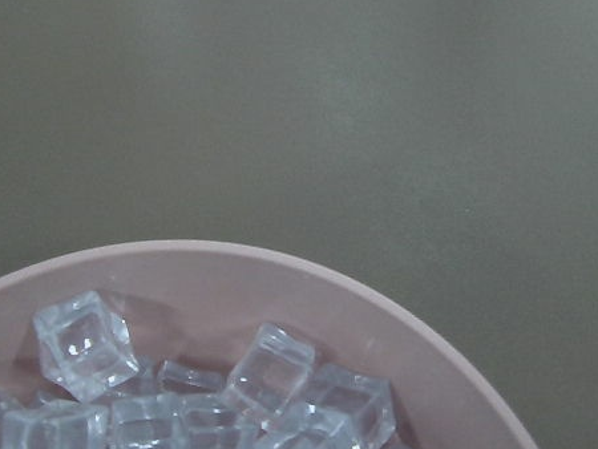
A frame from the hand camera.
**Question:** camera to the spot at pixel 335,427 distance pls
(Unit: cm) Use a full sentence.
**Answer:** The camera depth at the spot at pixel 335,427 is 17.3 centimeters.

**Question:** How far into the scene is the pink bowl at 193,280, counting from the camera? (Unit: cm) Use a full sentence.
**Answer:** Judging by eye, the pink bowl at 193,280 is 18.1 centimeters from the camera.

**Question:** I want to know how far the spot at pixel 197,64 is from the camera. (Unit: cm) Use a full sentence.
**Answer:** Judging by eye, the spot at pixel 197,64 is 33.8 centimeters from the camera.

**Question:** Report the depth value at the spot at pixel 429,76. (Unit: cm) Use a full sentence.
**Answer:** The spot at pixel 429,76 lies at roughly 34.8 centimeters from the camera.

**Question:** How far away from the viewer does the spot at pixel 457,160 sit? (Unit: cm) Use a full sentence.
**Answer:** Seen from the camera, the spot at pixel 457,160 lies at a depth of 32.1 centimeters.

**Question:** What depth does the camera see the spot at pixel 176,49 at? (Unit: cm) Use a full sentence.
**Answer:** The distance between the camera and the spot at pixel 176,49 comes out to 34.2 centimeters.

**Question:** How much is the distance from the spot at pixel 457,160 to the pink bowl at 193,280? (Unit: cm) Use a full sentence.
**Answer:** The spot at pixel 457,160 and the pink bowl at 193,280 sit about 18.6 centimeters from each other.

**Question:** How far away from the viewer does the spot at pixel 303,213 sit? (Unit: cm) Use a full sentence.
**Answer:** Measured from the camera, the spot at pixel 303,213 is 29.7 centimeters away.

